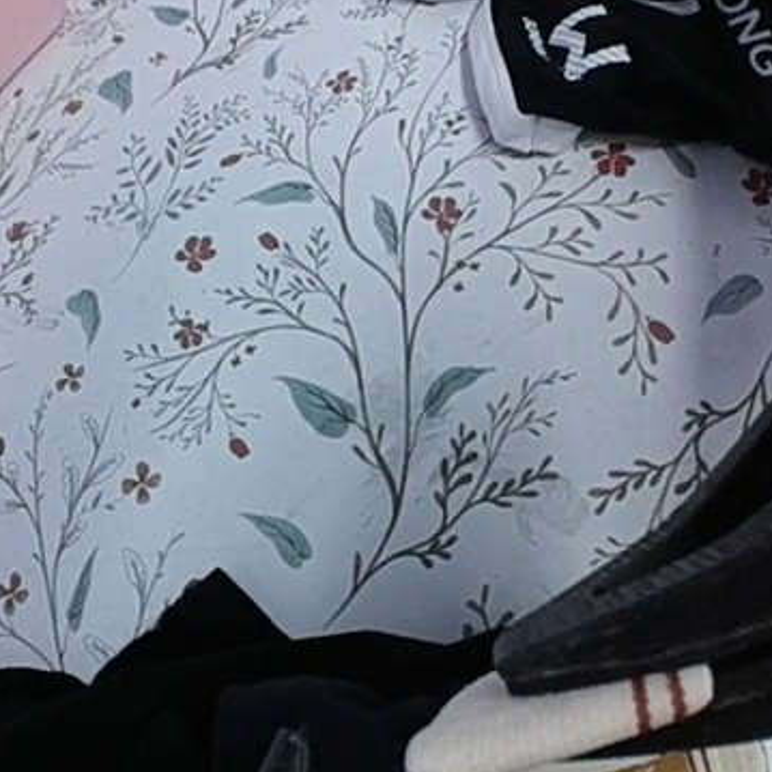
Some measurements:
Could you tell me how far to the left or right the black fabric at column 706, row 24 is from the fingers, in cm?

right by 17.1 centimeters

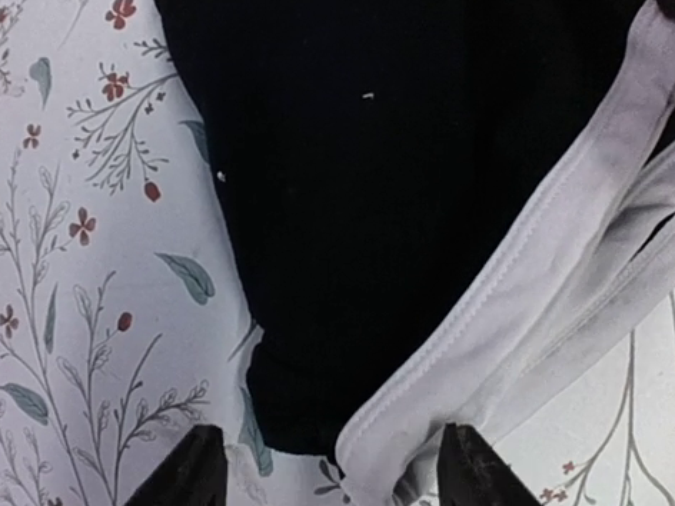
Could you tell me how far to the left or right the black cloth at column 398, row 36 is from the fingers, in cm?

right by 1.8 centimeters

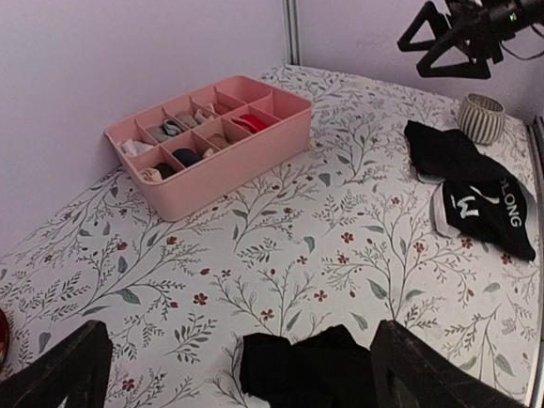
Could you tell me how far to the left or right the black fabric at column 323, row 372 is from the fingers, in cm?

right by 6.9 centimeters

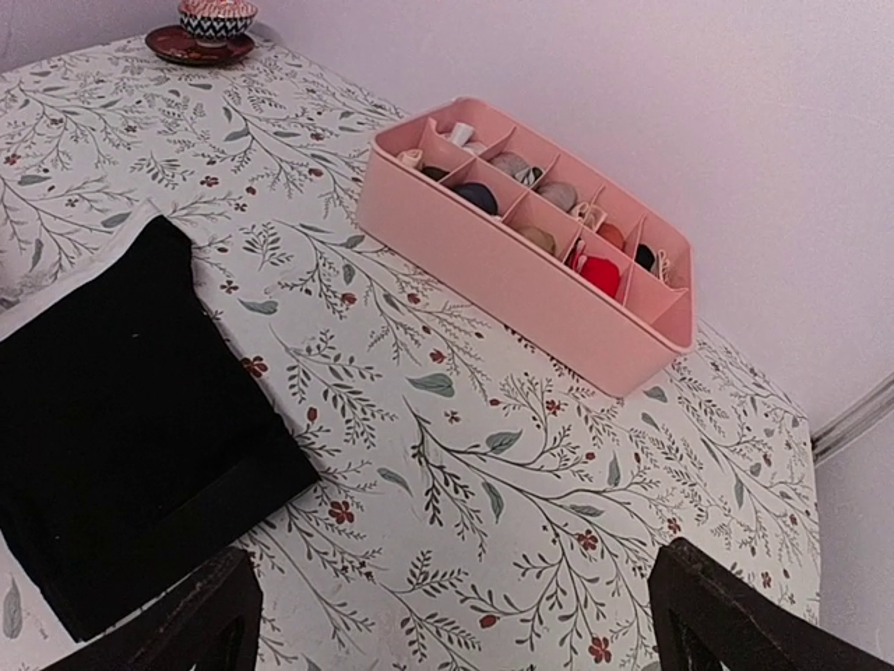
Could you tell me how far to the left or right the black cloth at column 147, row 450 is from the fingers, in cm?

left by 15.4 centimeters

